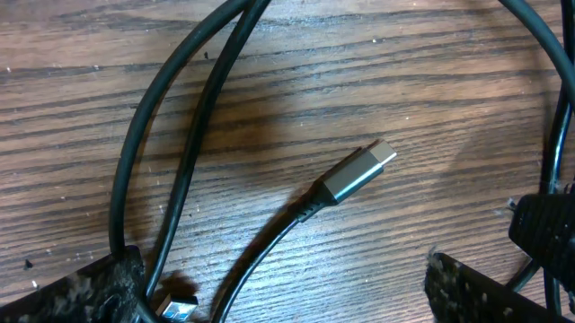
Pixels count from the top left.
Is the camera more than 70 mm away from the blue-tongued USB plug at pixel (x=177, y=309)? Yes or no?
yes

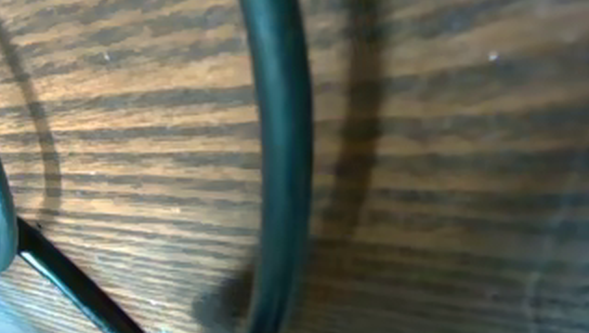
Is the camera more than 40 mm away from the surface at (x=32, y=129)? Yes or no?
yes

